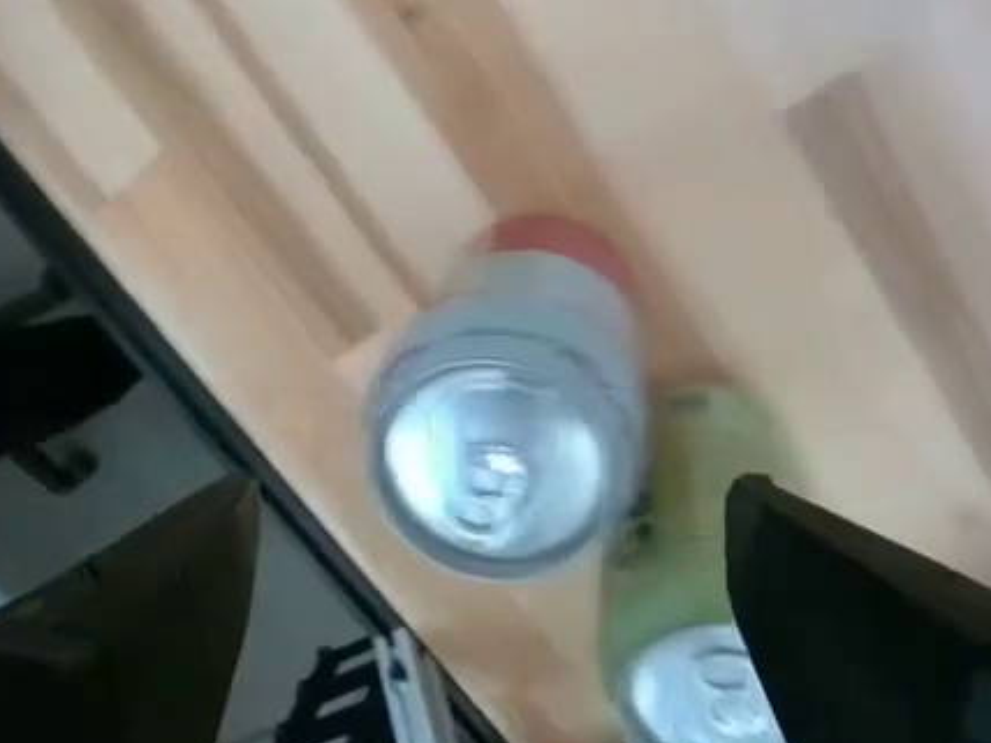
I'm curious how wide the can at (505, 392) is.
2.5 in
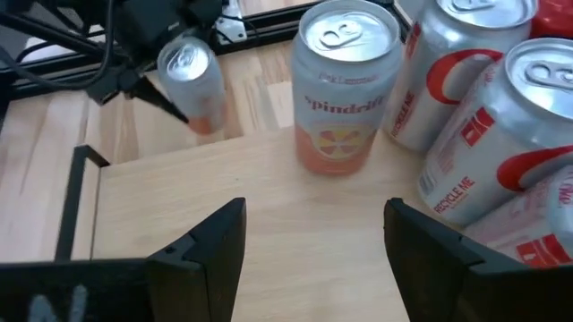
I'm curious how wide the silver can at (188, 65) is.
2.4 in
